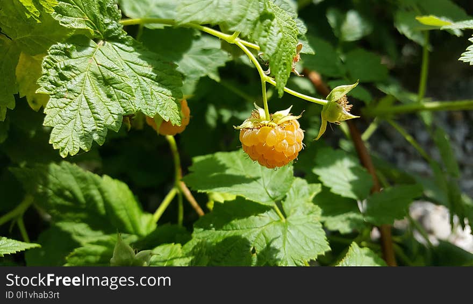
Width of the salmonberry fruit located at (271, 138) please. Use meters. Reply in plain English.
About 0.018 m across.
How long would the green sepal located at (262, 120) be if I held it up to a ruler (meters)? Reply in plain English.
0.019 m, roughly.
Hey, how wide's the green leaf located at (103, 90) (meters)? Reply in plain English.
That'd be about 0.035 m.
